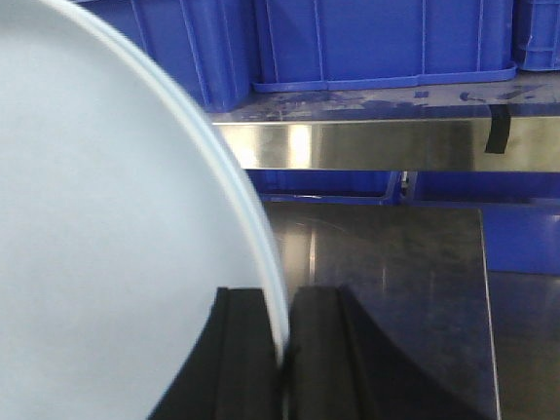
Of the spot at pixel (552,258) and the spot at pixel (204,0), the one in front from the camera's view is the spot at pixel (204,0).
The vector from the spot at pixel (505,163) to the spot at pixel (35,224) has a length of 17.3 inches.
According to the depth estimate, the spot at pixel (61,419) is 7.0 inches from the camera.
